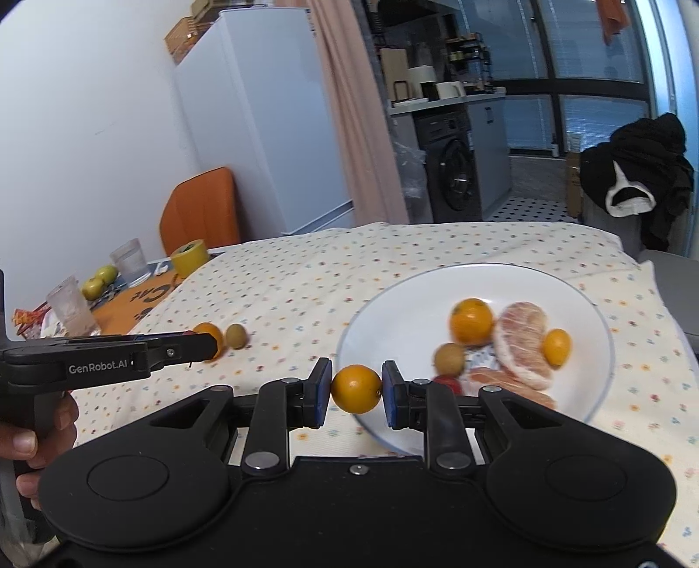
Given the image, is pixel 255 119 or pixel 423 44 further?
pixel 423 44

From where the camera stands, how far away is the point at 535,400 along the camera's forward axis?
0.179 metres

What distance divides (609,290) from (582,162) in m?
0.875

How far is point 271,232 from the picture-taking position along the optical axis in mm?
1156

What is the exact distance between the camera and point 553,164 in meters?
2.085

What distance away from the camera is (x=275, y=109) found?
0.952 meters

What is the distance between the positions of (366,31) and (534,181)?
1833mm

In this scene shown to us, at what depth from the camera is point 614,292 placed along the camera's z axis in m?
0.251

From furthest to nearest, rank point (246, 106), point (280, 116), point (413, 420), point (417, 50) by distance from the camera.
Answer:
point (417, 50) > point (280, 116) > point (246, 106) > point (413, 420)

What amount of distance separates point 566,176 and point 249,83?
2.153 meters

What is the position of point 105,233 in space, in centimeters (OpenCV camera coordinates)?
(-105.7, -22.9, 103.8)

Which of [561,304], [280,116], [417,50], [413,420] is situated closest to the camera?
[413,420]

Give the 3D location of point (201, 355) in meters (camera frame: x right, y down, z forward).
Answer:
(-0.099, 0.041, 0.185)

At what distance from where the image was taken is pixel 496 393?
0.088 meters

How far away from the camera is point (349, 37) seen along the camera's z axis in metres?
1.005

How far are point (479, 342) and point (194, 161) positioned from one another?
146.4 centimetres

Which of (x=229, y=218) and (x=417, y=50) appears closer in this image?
(x=229, y=218)

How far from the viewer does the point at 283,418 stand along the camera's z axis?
2.96 inches

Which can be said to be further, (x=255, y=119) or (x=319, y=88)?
(x=319, y=88)

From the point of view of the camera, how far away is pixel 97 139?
91.1 cm

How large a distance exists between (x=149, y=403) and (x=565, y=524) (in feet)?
1.232

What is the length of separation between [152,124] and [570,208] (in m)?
2.582

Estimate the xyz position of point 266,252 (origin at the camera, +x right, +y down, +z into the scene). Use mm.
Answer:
(-169, -66, 576)
